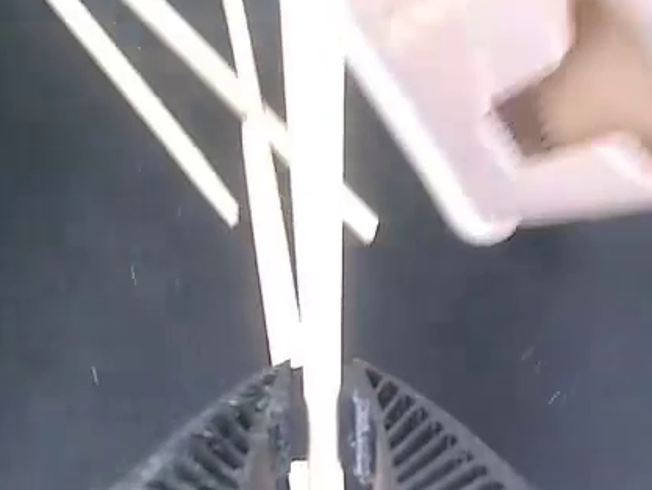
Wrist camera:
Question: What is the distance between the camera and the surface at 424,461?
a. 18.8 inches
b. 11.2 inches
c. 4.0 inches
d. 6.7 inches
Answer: c

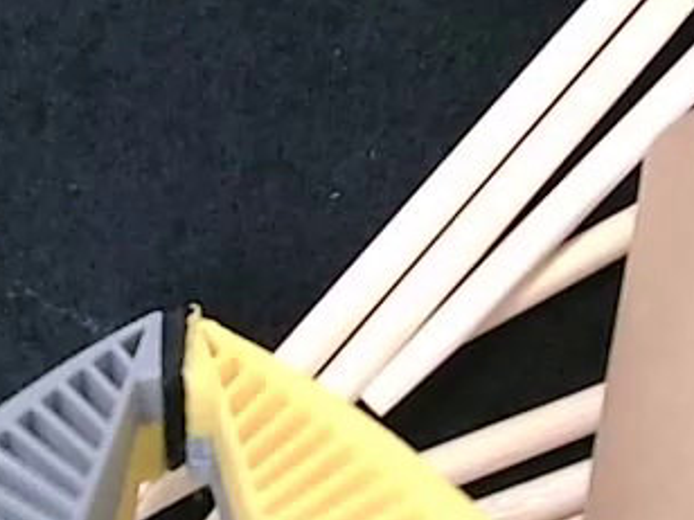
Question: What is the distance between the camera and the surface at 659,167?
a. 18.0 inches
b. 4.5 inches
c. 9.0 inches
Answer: b

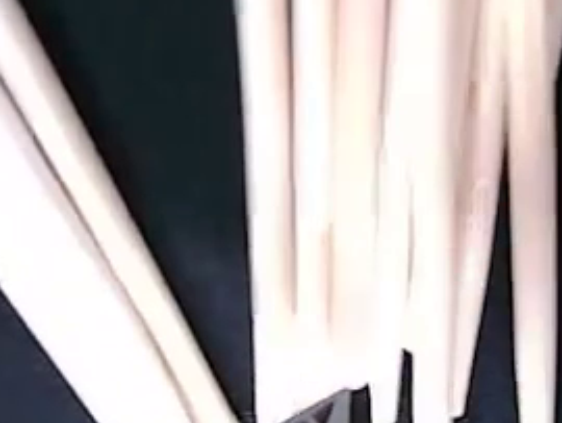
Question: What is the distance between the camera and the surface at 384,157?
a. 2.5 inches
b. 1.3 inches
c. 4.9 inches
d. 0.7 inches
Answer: c

